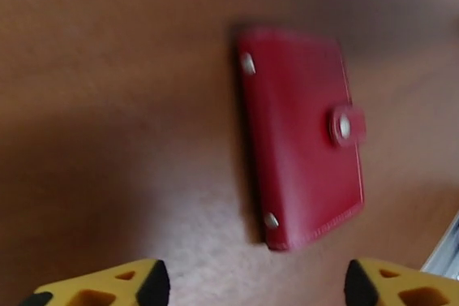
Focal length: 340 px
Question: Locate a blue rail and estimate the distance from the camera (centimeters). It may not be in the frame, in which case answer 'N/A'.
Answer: N/A

Question: Locate the card holder and estimate the distance from the camera (centimeters). It may not be in the frame, in which case answer 'N/A'.
Answer: [302, 143], 16.3 centimeters

